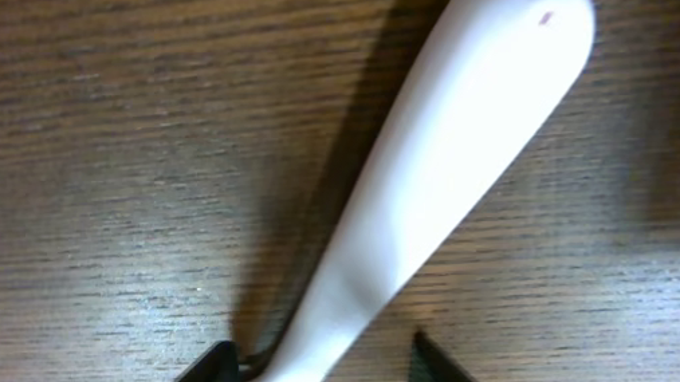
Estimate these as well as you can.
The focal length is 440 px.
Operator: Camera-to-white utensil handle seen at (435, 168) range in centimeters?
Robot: 6.8
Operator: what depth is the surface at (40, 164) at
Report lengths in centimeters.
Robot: 8.0
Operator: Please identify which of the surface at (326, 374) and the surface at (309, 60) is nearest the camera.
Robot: surface at (309, 60)
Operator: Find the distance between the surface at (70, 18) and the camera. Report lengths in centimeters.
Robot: 6.9
